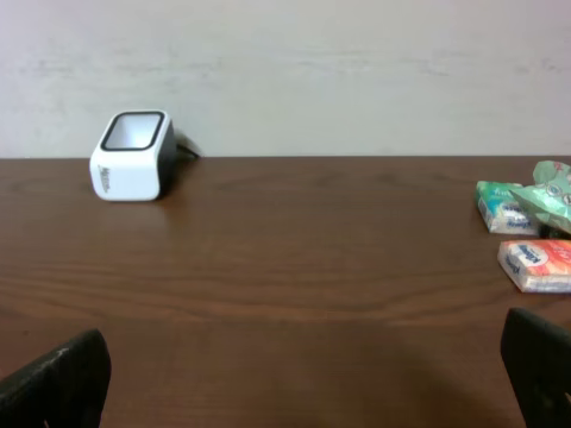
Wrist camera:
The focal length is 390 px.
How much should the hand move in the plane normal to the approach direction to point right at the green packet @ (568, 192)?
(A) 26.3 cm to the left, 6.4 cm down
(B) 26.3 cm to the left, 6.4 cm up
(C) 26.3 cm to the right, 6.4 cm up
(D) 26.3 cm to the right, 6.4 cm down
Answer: D
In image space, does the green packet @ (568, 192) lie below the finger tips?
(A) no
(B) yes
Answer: A
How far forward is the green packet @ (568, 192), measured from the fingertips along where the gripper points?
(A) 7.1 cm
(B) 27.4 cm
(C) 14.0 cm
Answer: B
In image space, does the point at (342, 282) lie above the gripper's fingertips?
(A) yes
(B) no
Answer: A
